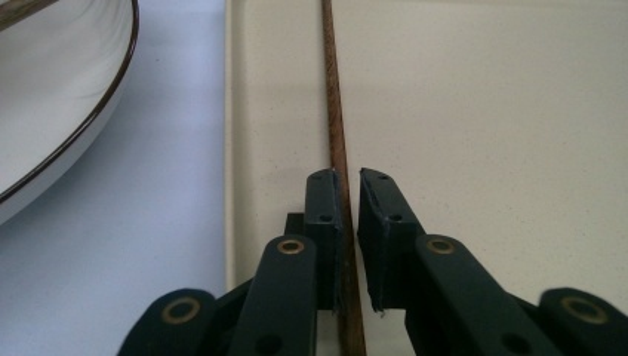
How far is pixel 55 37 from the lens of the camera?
0.131 metres

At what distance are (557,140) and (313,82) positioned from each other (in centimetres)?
11.4

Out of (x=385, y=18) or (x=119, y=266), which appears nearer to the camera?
(x=119, y=266)

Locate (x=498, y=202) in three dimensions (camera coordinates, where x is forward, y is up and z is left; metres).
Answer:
(0.125, -0.009, -0.072)

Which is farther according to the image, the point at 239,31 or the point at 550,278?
the point at 239,31

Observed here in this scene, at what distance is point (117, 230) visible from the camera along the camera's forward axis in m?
0.104

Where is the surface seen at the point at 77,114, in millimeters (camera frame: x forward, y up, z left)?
(113, 22, 83)

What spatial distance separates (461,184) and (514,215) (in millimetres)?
23

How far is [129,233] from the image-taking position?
0.341ft

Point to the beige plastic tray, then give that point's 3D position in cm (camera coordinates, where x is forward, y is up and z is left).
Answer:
[480,111], at (14.8, 3.1, -7.7)

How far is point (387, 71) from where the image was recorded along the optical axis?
15.3 centimetres

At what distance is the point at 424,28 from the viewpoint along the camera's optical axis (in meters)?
0.173

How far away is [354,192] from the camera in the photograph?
103mm

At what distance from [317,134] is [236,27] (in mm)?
65

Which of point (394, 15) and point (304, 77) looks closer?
point (304, 77)

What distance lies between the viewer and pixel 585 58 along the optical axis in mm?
178

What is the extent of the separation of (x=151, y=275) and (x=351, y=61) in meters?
0.122

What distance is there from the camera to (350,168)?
109 millimetres
